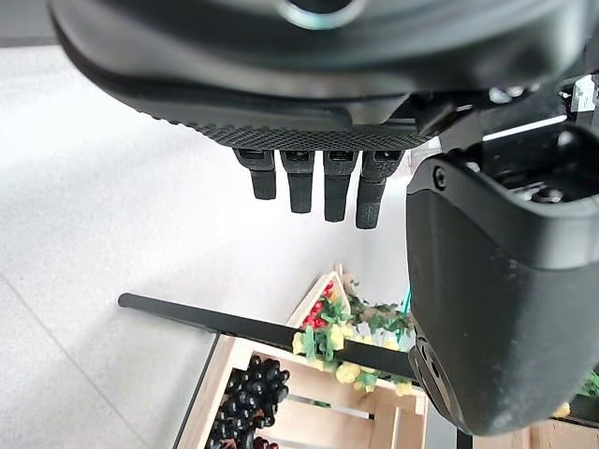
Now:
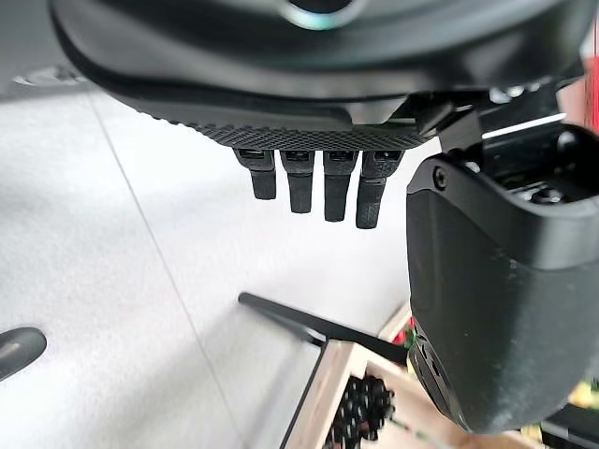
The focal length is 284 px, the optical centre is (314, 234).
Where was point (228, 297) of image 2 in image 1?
[105, 302]
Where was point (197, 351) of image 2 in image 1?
[70, 369]
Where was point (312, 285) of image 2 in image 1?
[216, 272]
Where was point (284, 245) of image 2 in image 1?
[175, 233]
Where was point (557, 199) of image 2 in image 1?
on the gripper
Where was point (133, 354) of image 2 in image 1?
out of view
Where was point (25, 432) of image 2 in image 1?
out of view
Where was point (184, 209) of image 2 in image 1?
[19, 202]
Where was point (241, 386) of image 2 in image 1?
[139, 394]
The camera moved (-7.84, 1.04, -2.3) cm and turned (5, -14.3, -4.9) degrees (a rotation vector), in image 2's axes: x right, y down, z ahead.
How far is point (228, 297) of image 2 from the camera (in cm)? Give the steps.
In image 1: (105, 302)
Lens distortion: small
Corrected for the turn = (105, 302) rotated by (-5, 14.3, 4.9) degrees = (191, 304)
Disparity in x = 191 − 228 = -37 px
Pixels from centre = 191 − 314 = -123 px
Depth = (focal length × move right − pixels from centre × move ahead) / disparity = (284 × (-7.84) − (-123) × (-2.3)) / (-37) = (-2226.56 − 282.9) / (-37) = -2509.46 / (-37) = 67.8 cm
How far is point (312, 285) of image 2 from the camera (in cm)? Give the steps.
In image 1: (216, 272)
Lens distortion: small
Corrected for the turn = (216, 272) rotated by (-5, 14.3, 4.9) degrees = (286, 290)
Disparity in x = 286 − 312 = -26 px
Pixels from centre = 286 − 314 = -28 px
Depth = (focal length × move right − pixels from centre × move ahead) / disparity = (284 × (-7.84) − (-28) × (-2.3)) / (-26) = (-2226.56 − 64.4) / (-26) = -2290.96 / (-26) = 88.1 cm
